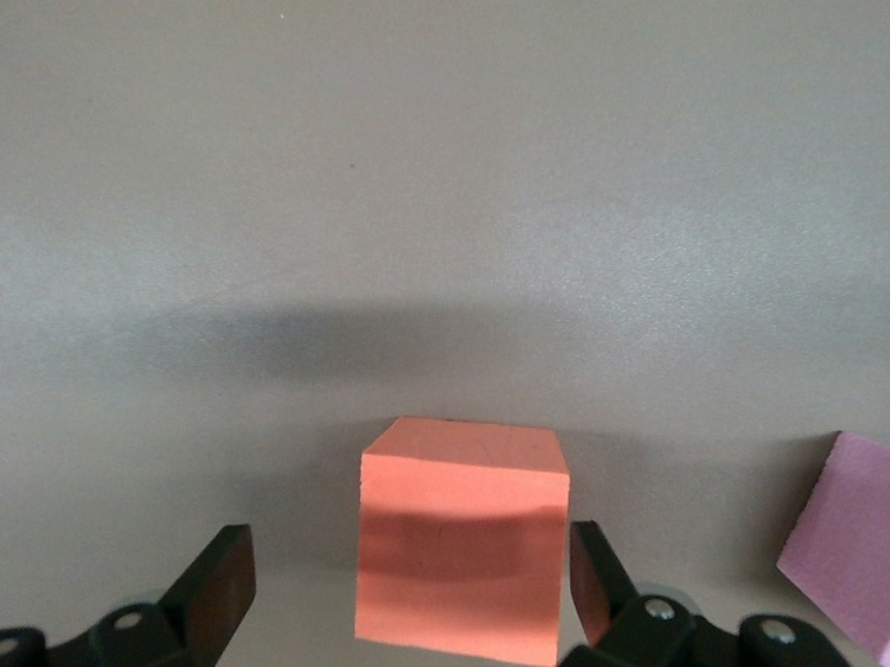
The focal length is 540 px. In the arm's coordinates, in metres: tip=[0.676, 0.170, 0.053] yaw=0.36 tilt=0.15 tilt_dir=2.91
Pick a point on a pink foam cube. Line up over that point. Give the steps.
Pink foam cube: pixel (840, 541)
Going straight down, the gripper lands at: (413, 531)
Error right in the image ≈ 0.141 m
Error up in the image ≈ -0.014 m
Image right, in the arm's axes = (cos(yaw), sin(yaw)) = (cos(0.36), sin(0.36)) = (0.936, 0.352)
Image up, in the arm's axes = (-sin(yaw), cos(yaw)) = (-0.352, 0.936)
Move = error right × image right + error up × image up = 0.141 × (0.936, 0.352) + (-0.014) × (-0.352, 0.936) = (0.137, 0.037) m
Goal = tip + move = (0.676, 0.170) + (0.137, 0.037) = (0.813, 0.207) m
Length of the move = √(0.137² + 0.037²) = 0.142 m
Lined up already (within 0.02 m)? 0.142 ≥ 0.02, so no
